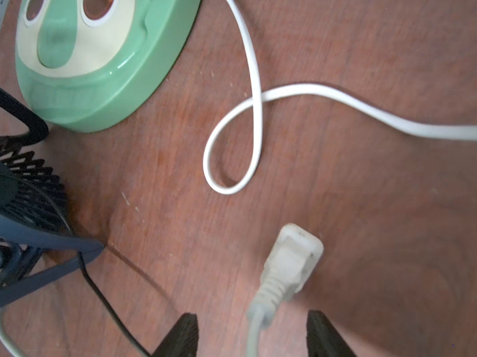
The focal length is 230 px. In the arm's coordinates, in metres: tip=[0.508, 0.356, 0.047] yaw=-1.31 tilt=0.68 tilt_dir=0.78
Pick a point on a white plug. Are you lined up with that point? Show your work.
White plug: pixel (290, 258)
Spot straight below the gripper: (277, 308)
Offset right in the image ≈ 0.010 m
Offset up in the image ≈ 0.025 m
Image right, in the arm's axes = (cos(yaw), sin(yaw)) = (cos(-1.31), sin(-1.31)) = (0.258, -0.966)
Image up, in the arm's axes = (-sin(yaw), cos(yaw)) = (0.966, 0.258)
Move = offset right × image right + offset up × image up = 0.010 × (0.258, -0.966) + 0.025 × (0.966, 0.258) = (0.027, -0.003) m
Goal = tip + move = (0.508, 0.356) + (0.027, -0.003) = (0.535, 0.353) m
Length of the move = √(0.027² + (-0.003)²) = 0.027 m
Lined up (within 0.02 m)? 0.027 ≥ 0.02, so no
